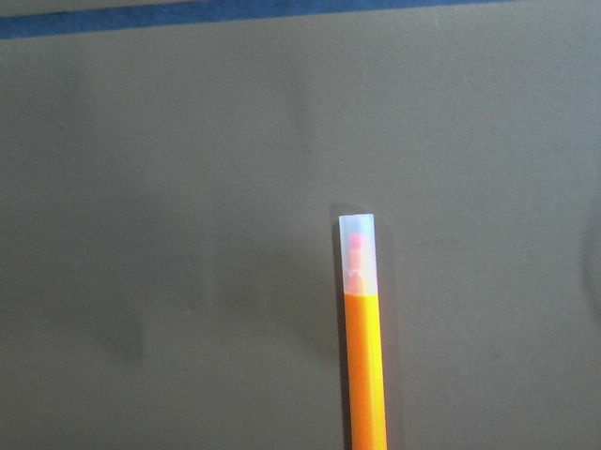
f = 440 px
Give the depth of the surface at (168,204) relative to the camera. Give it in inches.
Around 8.0 in.

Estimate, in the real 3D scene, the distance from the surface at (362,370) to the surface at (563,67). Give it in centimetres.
Around 17.3 cm.

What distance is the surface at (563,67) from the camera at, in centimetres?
Around 20.7 cm.

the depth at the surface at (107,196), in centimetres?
Around 20.3 cm.

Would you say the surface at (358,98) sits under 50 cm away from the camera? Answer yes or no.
Yes.

